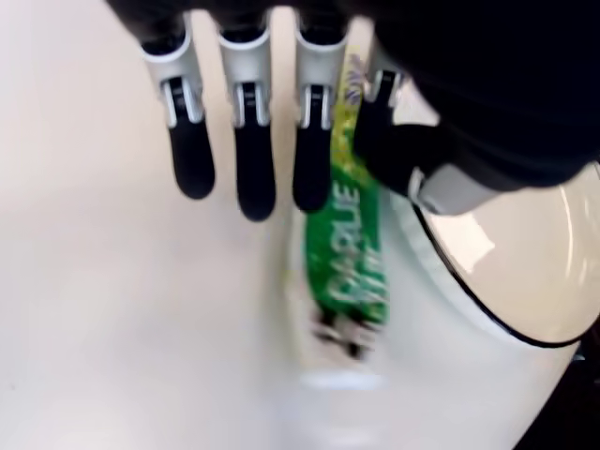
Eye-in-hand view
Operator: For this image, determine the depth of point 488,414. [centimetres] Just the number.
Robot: 16.1
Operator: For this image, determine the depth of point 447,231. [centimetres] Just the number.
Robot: 17.9
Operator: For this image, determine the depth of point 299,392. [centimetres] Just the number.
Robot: 13.8
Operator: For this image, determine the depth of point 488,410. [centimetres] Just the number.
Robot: 16.2
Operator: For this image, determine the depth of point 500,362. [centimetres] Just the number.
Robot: 17.1
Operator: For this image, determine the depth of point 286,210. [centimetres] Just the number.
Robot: 16.0
